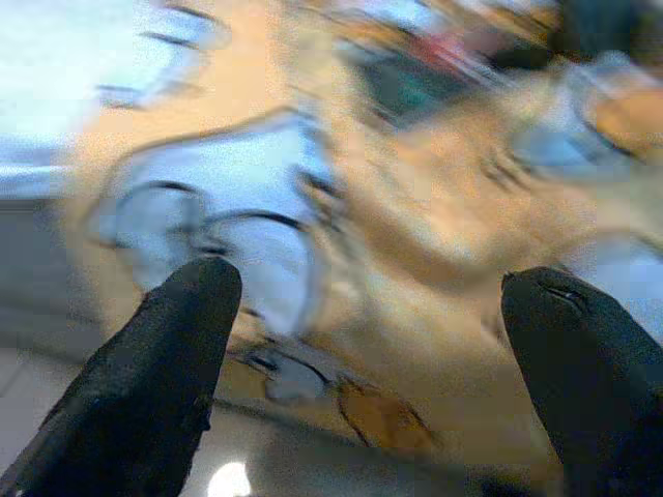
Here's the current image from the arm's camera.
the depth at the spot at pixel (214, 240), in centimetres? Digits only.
35.5
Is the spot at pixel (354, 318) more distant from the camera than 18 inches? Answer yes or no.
no
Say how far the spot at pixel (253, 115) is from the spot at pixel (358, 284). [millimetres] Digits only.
163
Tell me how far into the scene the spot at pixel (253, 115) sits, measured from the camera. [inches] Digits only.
13.7
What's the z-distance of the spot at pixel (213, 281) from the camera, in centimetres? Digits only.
8.9
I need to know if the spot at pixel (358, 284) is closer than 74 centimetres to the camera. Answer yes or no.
yes
